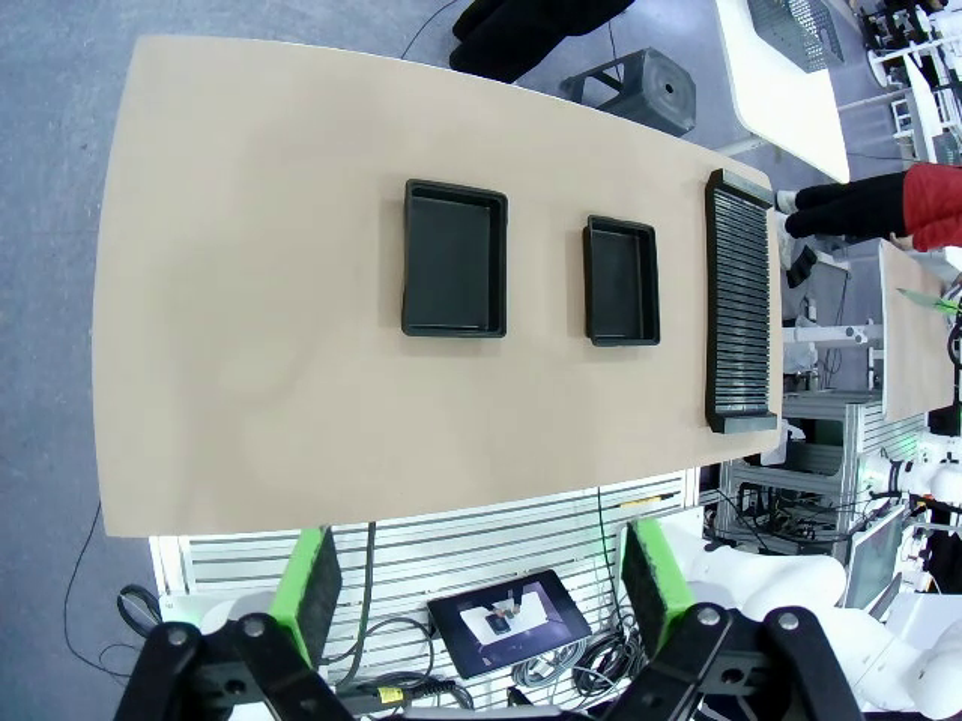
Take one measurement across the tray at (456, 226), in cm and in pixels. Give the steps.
Physical size ≈ 12.5 cm
Opposite edges: (406, 257), (504, 260)
Size in the image = √((504 - 406)² + (260 - 257)²) = 98 px
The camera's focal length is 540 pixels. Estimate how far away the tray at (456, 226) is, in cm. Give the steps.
Depth = focal length · physical size / size in the image = 540 · 12.5 / 98 = 68.9 cm
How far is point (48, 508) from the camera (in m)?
1.078
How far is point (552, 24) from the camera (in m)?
1.230
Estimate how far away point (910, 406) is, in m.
1.453
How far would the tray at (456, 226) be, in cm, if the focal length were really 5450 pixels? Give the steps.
Depth = focal length · physical size / size in the image = 5450 · 12.5 / 98 = 695.2 cm
